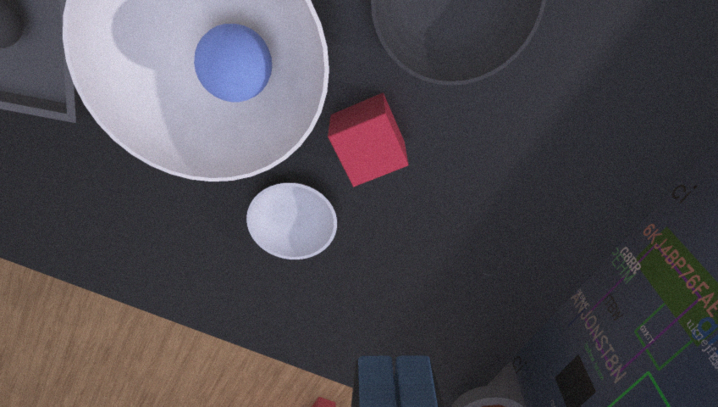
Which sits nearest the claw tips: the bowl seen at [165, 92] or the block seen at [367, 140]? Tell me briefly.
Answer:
The nearer one: the block.
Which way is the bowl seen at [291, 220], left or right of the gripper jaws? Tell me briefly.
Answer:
Left, judging by the image.
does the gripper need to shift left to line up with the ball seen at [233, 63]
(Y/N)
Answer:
Y
